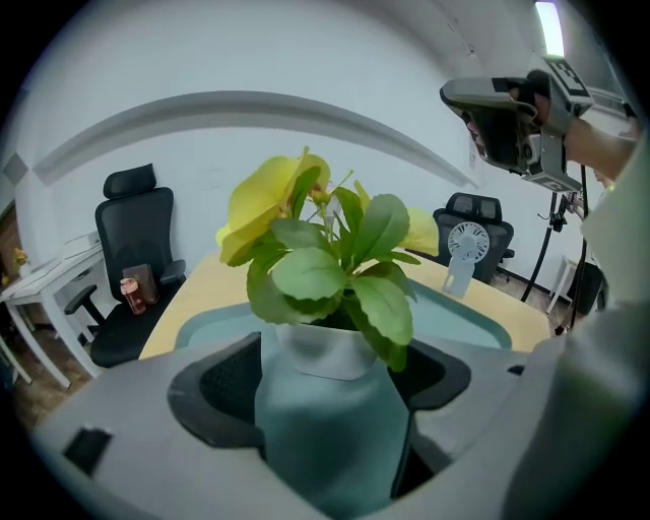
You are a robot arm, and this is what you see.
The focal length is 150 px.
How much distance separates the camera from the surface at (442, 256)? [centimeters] 91.4 centimeters
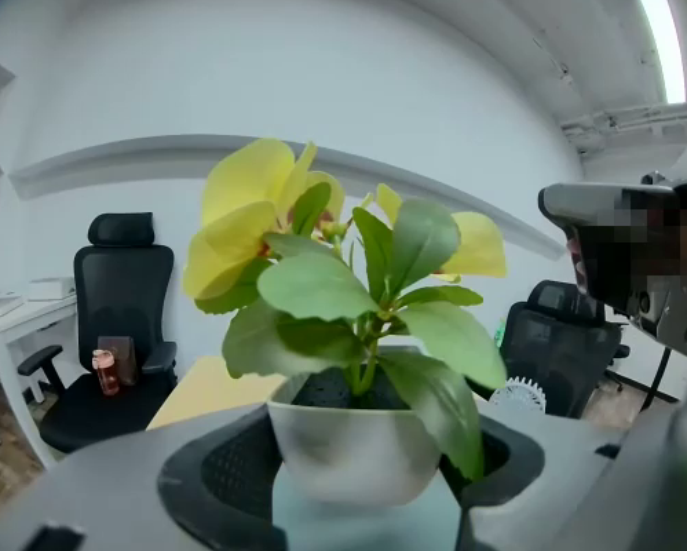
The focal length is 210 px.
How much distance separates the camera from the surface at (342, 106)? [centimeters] 90.6 centimeters
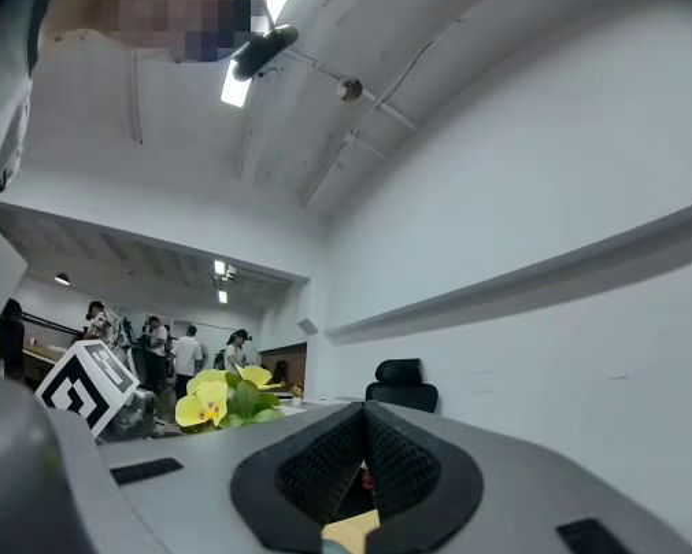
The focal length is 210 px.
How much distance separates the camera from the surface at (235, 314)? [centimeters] 588.0 centimeters
